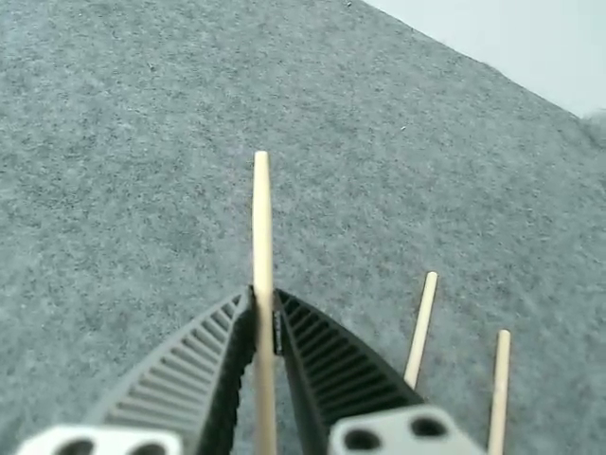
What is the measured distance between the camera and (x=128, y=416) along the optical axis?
7.9 centimetres

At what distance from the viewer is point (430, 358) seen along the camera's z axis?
0.219 m
